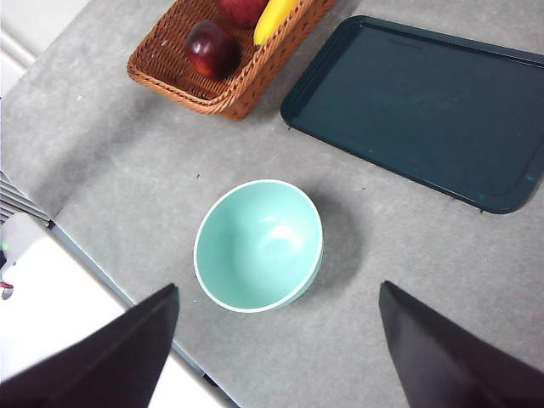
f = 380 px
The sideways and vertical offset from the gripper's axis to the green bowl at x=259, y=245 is 2.0 cm left and 10.7 cm down.
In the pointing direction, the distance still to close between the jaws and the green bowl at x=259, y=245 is 23.9 cm.
